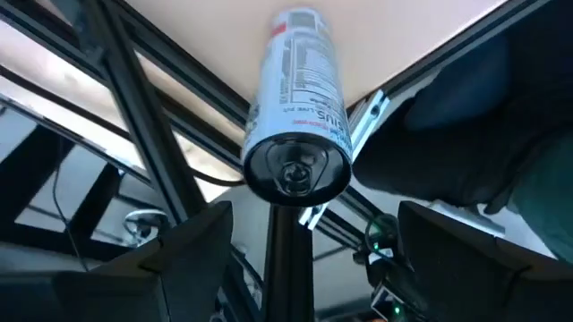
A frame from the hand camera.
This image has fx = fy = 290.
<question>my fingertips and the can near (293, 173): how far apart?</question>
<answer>31 millimeters.</answer>
